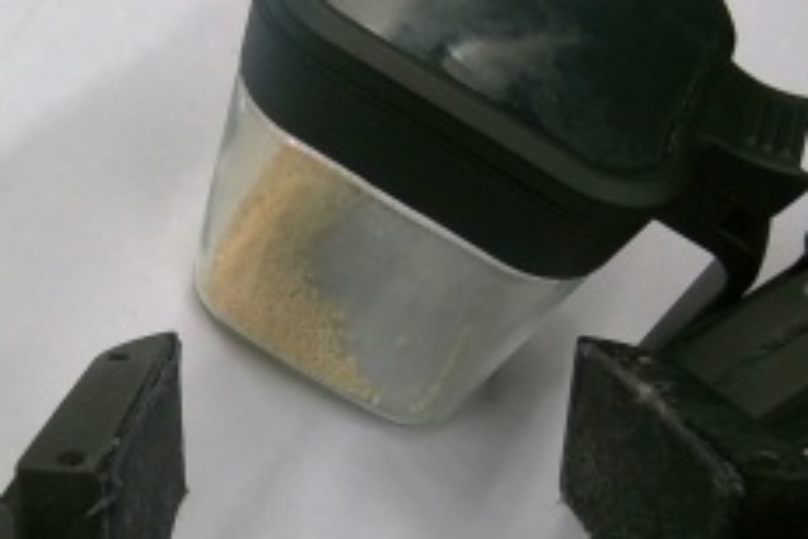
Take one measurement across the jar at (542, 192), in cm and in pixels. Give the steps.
Physical size ~ 11.0 cm
Endpoints: (211, 192), (795, 192)
Apparent size = 795 - 211 = 584 px
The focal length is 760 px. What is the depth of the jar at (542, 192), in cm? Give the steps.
Depth = focal length * physical size / apparent size = 760 * 11.0 / 584 = 14.3 cm
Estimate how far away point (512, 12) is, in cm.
13.0
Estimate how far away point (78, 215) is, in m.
0.186
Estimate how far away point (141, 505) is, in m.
0.086
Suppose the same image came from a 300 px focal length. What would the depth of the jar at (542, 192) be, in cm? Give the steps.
Depth = focal length * physical size / apparent size = 300 * 11.0 / 584 = 5.7 cm
